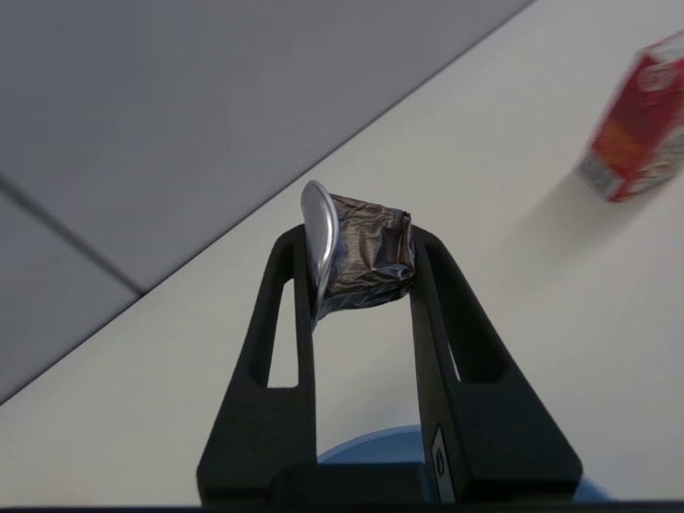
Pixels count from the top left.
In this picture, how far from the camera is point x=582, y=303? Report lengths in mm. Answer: 256
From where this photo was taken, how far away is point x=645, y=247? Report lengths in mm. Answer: 267
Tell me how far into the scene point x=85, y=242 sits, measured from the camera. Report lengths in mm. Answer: 236
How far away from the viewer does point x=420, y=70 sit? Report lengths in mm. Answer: 336
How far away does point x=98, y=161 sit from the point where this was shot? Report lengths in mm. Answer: 212
